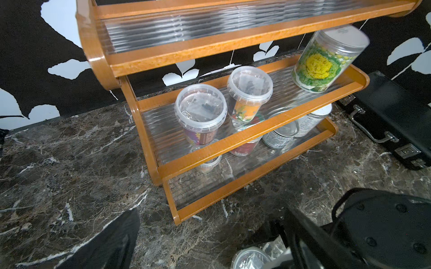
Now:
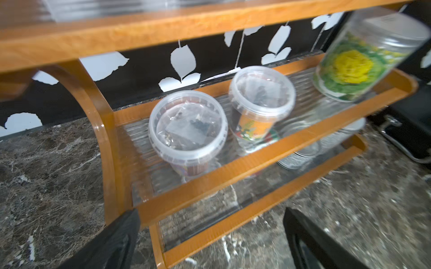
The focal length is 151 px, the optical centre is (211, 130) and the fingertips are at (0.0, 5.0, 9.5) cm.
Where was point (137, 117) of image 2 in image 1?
[157, 105]
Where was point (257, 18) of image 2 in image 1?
[245, 42]
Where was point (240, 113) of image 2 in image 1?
[235, 100]
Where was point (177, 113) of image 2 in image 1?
[192, 99]
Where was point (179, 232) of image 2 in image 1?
[187, 198]
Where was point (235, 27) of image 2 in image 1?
[232, 49]
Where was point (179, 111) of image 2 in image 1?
[194, 98]
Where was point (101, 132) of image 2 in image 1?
[136, 114]
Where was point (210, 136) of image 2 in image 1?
[215, 114]
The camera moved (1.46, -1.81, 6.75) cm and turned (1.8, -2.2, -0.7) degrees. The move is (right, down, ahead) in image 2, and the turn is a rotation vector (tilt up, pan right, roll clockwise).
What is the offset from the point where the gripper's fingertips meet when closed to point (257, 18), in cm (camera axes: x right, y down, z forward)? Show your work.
Same point in image 1: (245, 42)
Lens distortion: small, but non-square pixels can throw off triangulation
Depth by eye ≈ 8.4 cm
Right of the camera ≈ 2.5 cm
Down from the camera ≈ -5.9 cm
From the fingertips = (right, down, depth) − fingertips = (2.5, -5.9, 8.4) − (0.0, 5.0, 9.5) = (2.5, -10.9, -1.1) cm
Between the fingers? no
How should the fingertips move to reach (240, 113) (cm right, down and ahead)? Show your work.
Same point in image 1: (235, 100)
Lens distortion: small
Without the rotation = (235, 100) rotated by (-1.8, 2.2, 0.7) degrees = (241, 105)
Disparity in y = 105 − 113 = -8 px, too small to triangulate
Depth by eye ≈ 16.1 cm
Right of the camera = (x − centre x) × depth ÷ focal length = (240 − 211) × 16.1 ÷ 151 = 3.1 cm
Down from the camera = (y − centre y) × depth ÷ focal length = (113 − 130) × 16.1 ÷ 151 = -1.8 cm
From the fingertips = (right, down, depth) − fingertips = (3.1, -1.8, 16.1) − (0.0, 5.0, 9.5) = (3.1, -6.8, 6.6) cm
Between the fingers? no
